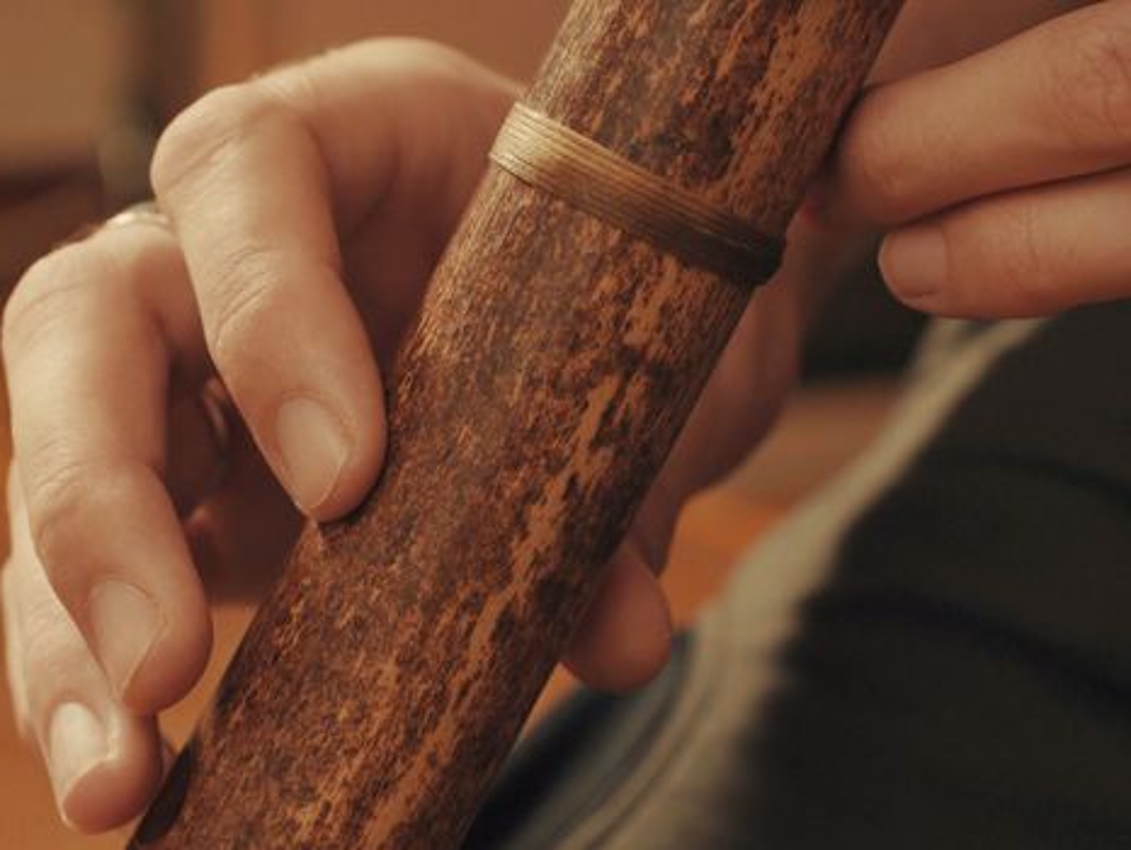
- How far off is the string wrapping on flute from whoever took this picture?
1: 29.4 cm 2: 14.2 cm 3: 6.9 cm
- 1
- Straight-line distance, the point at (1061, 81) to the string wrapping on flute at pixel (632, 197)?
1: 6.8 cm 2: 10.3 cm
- 1
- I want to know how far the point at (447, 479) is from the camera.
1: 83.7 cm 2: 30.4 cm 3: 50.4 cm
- 2
